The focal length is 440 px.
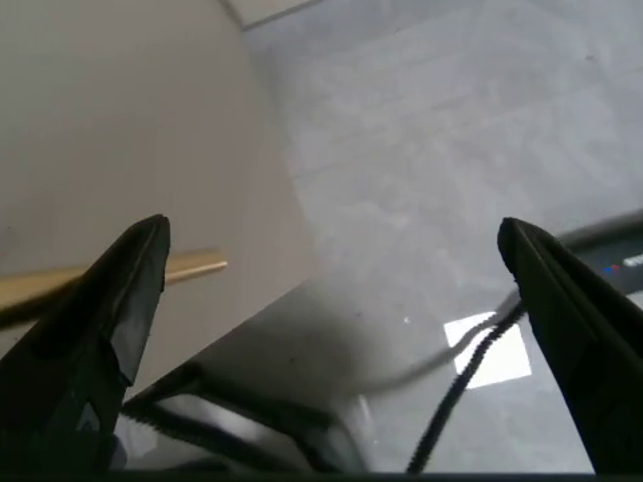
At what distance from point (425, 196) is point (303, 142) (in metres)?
0.228

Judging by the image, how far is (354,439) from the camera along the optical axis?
0.755 meters

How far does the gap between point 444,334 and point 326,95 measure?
450 mm

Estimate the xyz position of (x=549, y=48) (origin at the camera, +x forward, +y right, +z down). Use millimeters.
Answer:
(696, 358, -303)

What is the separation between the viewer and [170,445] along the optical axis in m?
0.542

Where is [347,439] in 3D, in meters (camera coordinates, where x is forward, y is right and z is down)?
(0.721, 0.042, 0.327)

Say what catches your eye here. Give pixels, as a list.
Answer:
- cable (478,356)

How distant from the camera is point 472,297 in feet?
2.348

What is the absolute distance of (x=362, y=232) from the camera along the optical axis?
2.451 feet

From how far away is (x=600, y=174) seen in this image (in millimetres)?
678

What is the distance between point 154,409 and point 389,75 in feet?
2.042

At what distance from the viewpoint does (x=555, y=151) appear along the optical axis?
0.692m

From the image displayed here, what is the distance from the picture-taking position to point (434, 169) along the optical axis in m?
0.726

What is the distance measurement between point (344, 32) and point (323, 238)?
36.3 centimetres

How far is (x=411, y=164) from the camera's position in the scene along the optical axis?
0.733 m
